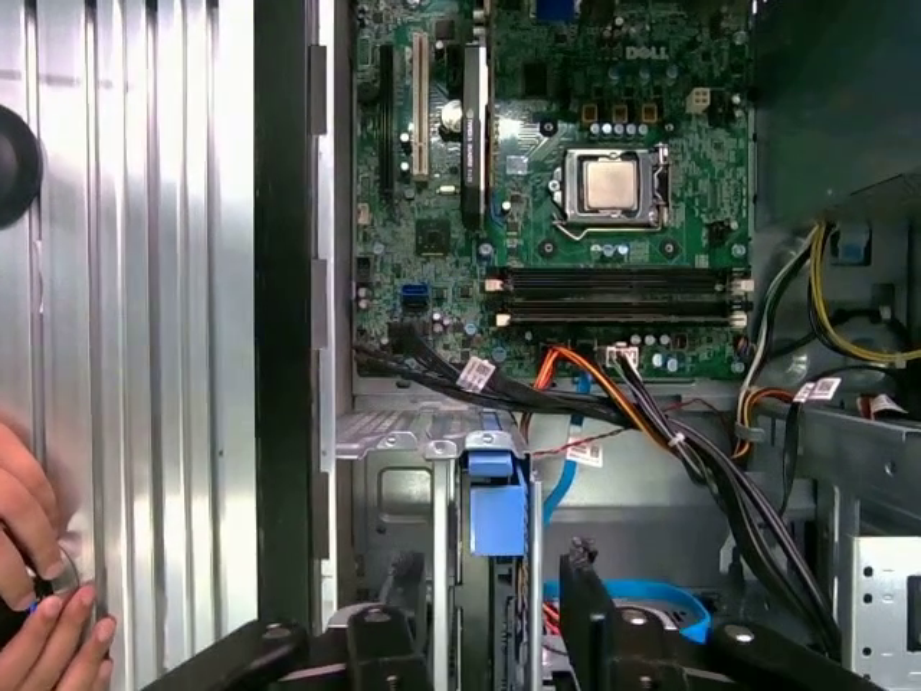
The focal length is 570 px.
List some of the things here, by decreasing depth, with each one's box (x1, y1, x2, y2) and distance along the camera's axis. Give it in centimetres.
black round object: [659, 239, 681, 259], 35.1 cm
green computer motherboard: [354, 0, 751, 379], 35.1 cm
silver computer processor: [550, 144, 669, 238], 34.6 cm
yellow cable: [810, 223, 921, 364], 33.3 cm
black cable bundle: [354, 324, 630, 426], 30.0 cm
black cable bundle: [619, 360, 840, 655], 27.1 cm
blue plastic latch: [469, 485, 527, 557], 21.6 cm
blue plastic latch: [468, 451, 514, 478], 21.1 cm

